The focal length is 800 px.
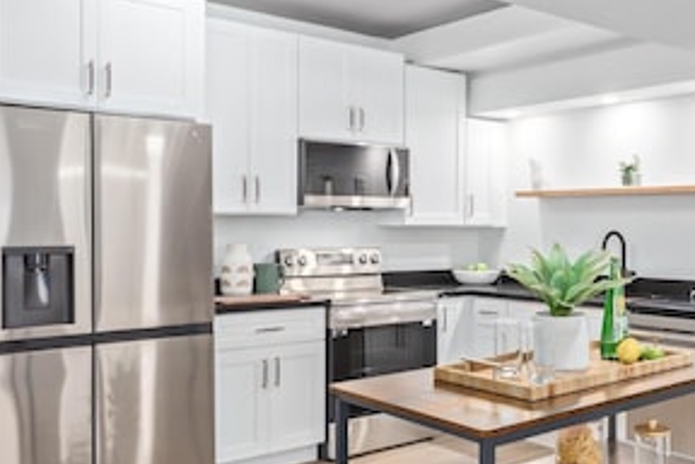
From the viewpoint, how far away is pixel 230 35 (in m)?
4.53

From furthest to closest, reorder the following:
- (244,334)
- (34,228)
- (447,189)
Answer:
(447,189) → (244,334) → (34,228)

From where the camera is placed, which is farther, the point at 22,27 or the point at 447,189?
the point at 447,189

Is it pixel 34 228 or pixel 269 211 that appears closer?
pixel 34 228

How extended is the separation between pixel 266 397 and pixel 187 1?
2.08m

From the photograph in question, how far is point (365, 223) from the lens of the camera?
5.39m

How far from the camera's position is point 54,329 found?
3664 millimetres

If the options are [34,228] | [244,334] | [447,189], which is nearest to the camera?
[34,228]

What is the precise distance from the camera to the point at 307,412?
180 inches

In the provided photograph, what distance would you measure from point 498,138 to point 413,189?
35.9 inches

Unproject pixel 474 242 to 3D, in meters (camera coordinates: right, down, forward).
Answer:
(0.98, 0.08, 6.05)

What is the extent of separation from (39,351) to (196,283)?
72cm

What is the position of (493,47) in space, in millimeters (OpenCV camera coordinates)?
(884, -1112, 4701)

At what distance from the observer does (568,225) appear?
547 centimetres

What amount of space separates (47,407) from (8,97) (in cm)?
132

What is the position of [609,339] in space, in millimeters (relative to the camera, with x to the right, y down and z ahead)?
(833, 342, 2443)

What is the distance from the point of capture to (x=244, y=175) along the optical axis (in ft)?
15.1

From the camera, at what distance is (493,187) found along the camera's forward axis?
5.81 metres

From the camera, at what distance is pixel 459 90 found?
5.55 m

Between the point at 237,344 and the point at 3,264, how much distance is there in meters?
1.23

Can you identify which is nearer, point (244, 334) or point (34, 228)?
point (34, 228)

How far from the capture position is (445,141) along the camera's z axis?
18.0 feet

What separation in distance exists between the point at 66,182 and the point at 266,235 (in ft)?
5.05
